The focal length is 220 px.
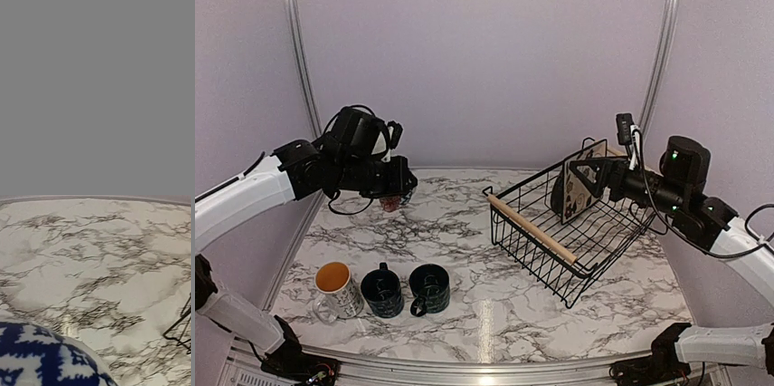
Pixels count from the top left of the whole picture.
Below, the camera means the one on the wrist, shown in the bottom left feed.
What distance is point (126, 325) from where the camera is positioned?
1.276 ft

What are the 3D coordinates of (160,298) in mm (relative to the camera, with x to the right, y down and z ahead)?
(128, 15, 428)

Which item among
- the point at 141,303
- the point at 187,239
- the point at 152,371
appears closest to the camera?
the point at 152,371

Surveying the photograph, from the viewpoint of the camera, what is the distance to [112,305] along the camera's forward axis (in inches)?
15.81

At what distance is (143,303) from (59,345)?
0.361 meters

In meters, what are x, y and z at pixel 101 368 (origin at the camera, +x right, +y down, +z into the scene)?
(0.002, 0.027, 0.074)

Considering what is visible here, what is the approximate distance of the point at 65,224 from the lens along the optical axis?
466 mm

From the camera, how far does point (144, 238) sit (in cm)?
49.2

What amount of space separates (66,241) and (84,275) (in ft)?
0.283

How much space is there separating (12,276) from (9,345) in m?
0.360

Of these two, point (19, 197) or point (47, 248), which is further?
point (19, 197)

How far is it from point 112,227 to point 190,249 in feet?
0.663

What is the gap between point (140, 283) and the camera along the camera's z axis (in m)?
0.434

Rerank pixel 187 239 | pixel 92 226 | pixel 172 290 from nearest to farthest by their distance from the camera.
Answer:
1. pixel 172 290
2. pixel 92 226
3. pixel 187 239

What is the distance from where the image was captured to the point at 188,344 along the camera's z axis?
0.393 m

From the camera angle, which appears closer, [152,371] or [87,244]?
[152,371]

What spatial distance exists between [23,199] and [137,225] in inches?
11.00

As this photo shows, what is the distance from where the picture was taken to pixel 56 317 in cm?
37.3

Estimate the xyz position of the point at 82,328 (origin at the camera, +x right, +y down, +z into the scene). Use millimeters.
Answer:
(-22, 63, 373)

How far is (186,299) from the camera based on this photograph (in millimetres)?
438

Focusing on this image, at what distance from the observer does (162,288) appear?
0.438m

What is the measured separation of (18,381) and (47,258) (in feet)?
1.272
